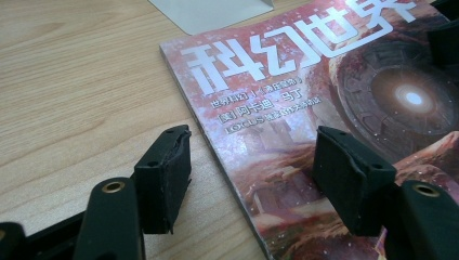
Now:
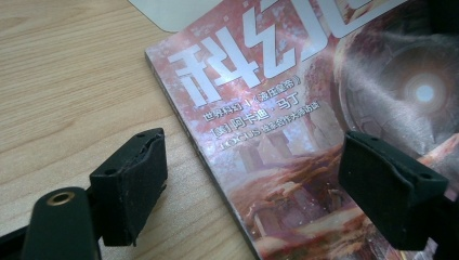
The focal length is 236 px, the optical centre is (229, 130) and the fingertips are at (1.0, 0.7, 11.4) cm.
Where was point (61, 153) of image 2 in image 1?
[93, 150]
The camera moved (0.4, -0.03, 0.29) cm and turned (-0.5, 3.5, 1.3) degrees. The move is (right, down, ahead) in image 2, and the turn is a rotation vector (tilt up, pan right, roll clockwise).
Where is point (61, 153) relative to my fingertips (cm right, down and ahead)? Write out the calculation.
Match in image 1: (93, 150)
Lens distortion: small
Without the rotation = (93, 150) rotated by (0.5, -3.5, -1.3) degrees = (74, 152)
Parallax in x = 74 - 61 = 13 px
Pixels from centre = 74 - 229 = -155 px
Depth = (focal length * move right - pixels from centre * move ahead) / parallax = (236 * 0.4 - (-155) * 0.29) / 13 = (94.4 - (-44.95)) / 13 = 139.35 / 13 = 10.7 cm
Right of the camera = (x - centre x) * depth / focal length = (61 - 229) * 10.7 / 236 = -7.6 cm
Down from the camera = (y - centre y) * depth / focal length = (153 - 130) * 10.7 / 236 = 1.0 cm
Offset = (right, down, depth) - fingertips = (-7.6, 1.0, 10.7) - (1.0, 0.7, 11.4) = (-8.6, 0.3, -0.7) cm
If I closed now, would that point be between the fingertips? no
